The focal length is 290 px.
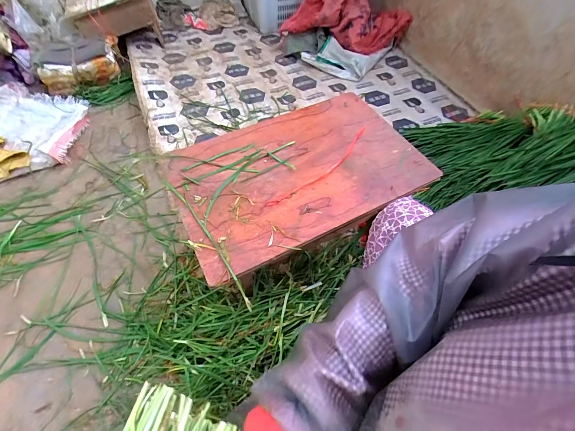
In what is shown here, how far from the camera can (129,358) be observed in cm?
85.6

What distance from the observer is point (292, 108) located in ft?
5.097

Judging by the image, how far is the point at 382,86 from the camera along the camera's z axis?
1.643 metres

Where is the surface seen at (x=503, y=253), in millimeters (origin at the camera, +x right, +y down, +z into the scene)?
(176, 31, 241)

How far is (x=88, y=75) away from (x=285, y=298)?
67.84 inches

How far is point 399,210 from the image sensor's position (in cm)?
52.8

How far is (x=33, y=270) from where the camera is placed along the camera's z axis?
104.0 cm

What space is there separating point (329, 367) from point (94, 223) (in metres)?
1.163

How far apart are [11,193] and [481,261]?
1681 millimetres

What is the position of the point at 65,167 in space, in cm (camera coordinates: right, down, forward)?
(-103.5, -22.6, 137.5)

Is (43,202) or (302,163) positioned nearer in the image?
(302,163)

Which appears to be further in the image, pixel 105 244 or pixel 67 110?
pixel 67 110

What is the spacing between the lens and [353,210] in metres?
0.658

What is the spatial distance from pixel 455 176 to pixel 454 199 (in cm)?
8.3

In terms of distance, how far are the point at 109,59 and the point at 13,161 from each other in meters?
0.743

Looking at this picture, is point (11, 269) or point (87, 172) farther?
point (87, 172)

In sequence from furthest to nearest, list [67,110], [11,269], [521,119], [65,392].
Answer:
[67,110], [521,119], [11,269], [65,392]

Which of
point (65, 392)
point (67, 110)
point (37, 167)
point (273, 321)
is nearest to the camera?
point (273, 321)

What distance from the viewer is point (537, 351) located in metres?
0.197

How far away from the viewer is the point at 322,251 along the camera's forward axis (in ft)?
3.156

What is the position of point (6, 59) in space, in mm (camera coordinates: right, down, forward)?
(-1522, -843, 1596)

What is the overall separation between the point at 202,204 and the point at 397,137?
21.67 inches

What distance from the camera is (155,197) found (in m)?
1.183
